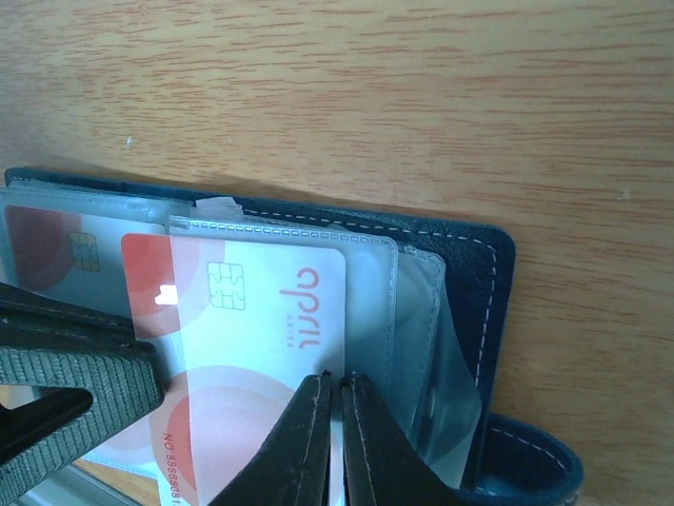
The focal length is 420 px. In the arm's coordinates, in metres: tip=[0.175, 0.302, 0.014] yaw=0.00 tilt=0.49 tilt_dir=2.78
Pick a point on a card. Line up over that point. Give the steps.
Card: pixel (249, 313)
Spot straight below the gripper: (336, 396)
Gap right in the image ≈ -0.019 m
Gap up in the image ≈ 0.019 m
Image right, in the arm's axes = (cos(yaw), sin(yaw)) = (cos(0.00), sin(0.00)) = (1.000, 0.000)
Image up, in the arm's axes = (-sin(yaw), cos(yaw)) = (0.000, 1.000)
Move = gap right · image right + gap up · image up = -0.019 · (1.000, 0.000) + 0.019 · (0.000, 1.000) = (-0.019, 0.019) m
New position = tip + move = (0.175, 0.302) + (-0.019, 0.019) = (0.156, 0.321) m
Distance to move = √((-0.019)² + 0.019²) = 0.027 m
Already lined up (within 0.02 m)? 0.027 ≥ 0.02, so no
